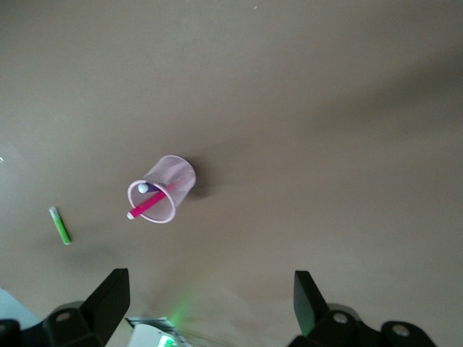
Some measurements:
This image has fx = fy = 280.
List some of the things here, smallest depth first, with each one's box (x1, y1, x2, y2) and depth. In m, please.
- blue marker: [137, 182, 160, 194]; 0.446 m
- pink marker: [127, 184, 174, 220]; 0.481 m
- pink pen holder cup: [127, 155, 196, 223]; 0.494 m
- green marker: [49, 207, 71, 245]; 0.746 m

